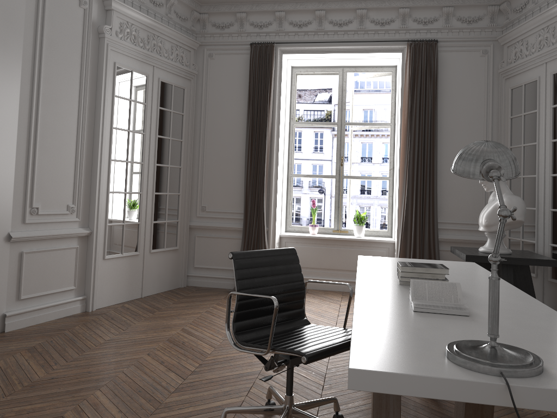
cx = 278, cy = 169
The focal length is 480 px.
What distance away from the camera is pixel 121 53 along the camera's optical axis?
16.5 ft

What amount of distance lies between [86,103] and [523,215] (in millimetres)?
4190

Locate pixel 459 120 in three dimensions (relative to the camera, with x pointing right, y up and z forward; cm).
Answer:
(216, 59, 573)

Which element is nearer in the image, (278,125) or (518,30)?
(518,30)

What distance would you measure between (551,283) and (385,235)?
7.25 ft

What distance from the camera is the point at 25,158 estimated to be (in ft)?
13.6

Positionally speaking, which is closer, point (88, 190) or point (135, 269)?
point (88, 190)

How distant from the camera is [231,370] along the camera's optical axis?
10.9ft

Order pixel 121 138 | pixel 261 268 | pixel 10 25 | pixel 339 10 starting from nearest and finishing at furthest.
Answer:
pixel 261 268 → pixel 10 25 → pixel 121 138 → pixel 339 10

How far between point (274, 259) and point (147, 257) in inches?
128

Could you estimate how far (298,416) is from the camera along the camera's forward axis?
2379 mm

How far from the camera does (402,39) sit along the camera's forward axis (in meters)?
5.88

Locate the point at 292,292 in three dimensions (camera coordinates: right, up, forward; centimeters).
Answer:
(8, -67, 265)

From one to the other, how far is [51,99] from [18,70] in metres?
0.39

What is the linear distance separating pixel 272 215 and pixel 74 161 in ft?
8.04

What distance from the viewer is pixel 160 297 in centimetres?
544

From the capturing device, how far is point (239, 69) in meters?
6.23

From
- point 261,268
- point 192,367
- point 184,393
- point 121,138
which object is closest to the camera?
point 261,268

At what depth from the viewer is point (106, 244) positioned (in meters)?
4.91

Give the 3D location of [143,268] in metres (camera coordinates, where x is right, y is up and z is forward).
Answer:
(-1.52, -1.10, 5.41)

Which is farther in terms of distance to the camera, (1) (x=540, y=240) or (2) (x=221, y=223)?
(2) (x=221, y=223)

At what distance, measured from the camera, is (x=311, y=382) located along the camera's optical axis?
3.16 metres

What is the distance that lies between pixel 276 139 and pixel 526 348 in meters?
4.66
